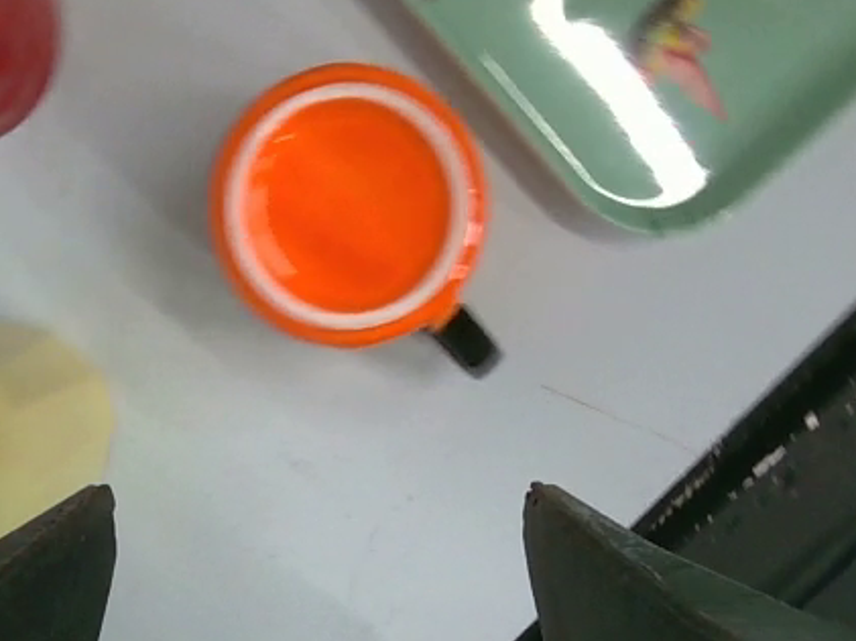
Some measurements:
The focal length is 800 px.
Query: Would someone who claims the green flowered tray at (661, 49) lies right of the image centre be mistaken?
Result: No.
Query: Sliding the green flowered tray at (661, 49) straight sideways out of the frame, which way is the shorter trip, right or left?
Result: Right.
